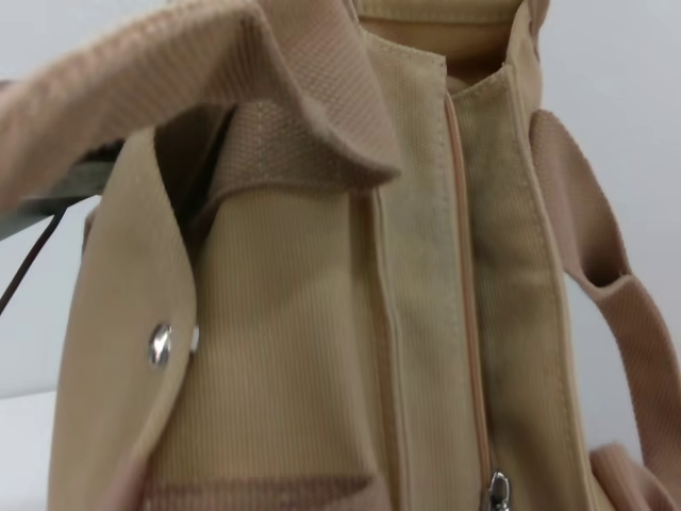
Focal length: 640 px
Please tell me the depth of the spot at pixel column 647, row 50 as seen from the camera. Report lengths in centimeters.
About 49.1 cm
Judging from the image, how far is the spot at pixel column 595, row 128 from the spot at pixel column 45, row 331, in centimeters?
About 61.2 cm
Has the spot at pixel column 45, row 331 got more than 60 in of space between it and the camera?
No
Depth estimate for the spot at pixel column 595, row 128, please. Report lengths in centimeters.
About 51.8 cm
